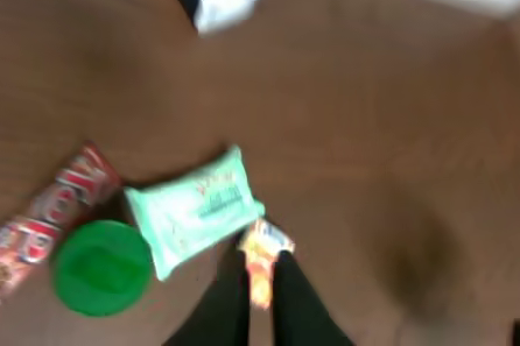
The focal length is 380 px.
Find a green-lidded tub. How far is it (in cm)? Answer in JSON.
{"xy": [100, 268], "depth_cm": 26.3}
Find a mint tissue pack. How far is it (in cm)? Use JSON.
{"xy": [192, 212], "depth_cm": 36.2}
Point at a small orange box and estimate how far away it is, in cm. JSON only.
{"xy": [266, 240], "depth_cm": 39.0}
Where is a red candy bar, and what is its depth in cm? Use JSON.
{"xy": [9, 247], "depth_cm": 30.3}
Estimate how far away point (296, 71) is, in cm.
51.6
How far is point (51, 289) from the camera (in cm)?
31.7
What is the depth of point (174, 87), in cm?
42.1
